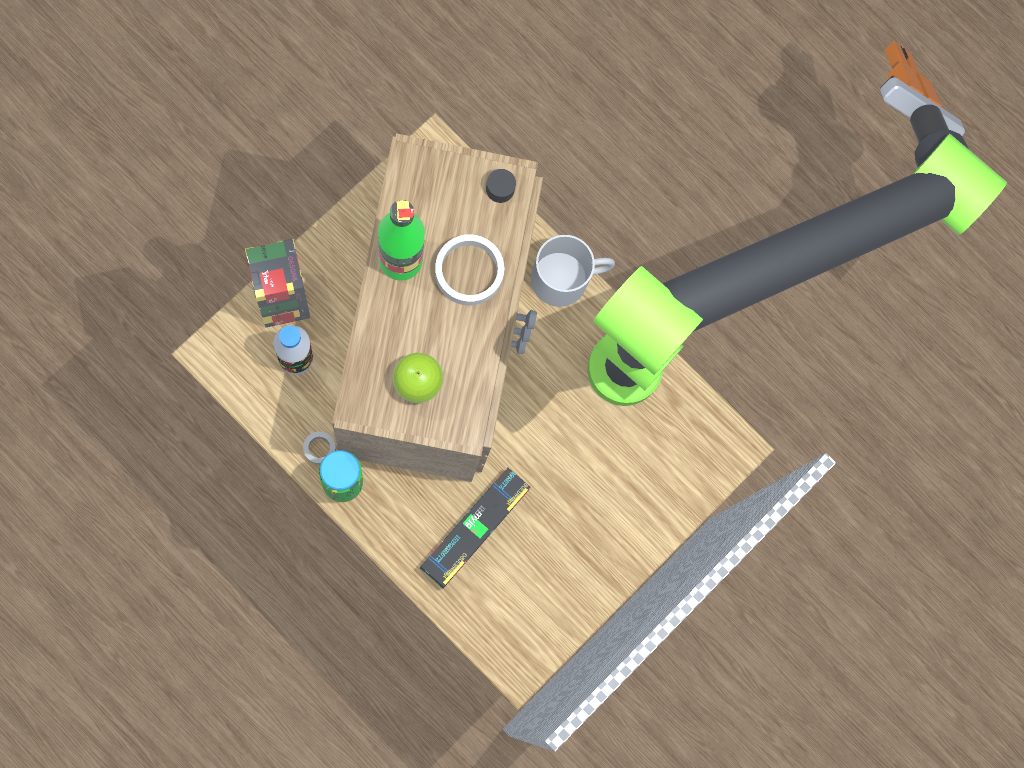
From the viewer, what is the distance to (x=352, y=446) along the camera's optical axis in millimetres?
2396

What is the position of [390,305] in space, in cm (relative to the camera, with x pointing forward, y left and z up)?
(228.8, 16.5, 10.7)

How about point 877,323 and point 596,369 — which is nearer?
point 596,369

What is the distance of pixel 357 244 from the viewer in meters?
2.58

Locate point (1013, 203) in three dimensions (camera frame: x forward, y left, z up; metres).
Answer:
(3.484, -1.038, 0.374)

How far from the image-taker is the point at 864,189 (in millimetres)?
3467

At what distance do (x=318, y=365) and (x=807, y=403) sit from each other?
1.22 meters

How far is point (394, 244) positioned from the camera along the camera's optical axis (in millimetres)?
2143

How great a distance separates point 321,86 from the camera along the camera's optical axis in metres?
3.42

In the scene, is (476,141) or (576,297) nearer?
(576,297)

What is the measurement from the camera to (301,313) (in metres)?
2.51

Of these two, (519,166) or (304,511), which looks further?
(304,511)

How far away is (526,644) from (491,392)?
43.4cm

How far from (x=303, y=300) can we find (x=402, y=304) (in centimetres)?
21.4

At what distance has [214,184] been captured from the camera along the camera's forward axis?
11.060 ft

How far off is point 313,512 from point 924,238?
1.36 meters

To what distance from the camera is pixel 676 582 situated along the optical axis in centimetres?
270.4

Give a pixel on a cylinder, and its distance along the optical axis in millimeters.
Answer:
(500, 185), 2300 millimeters
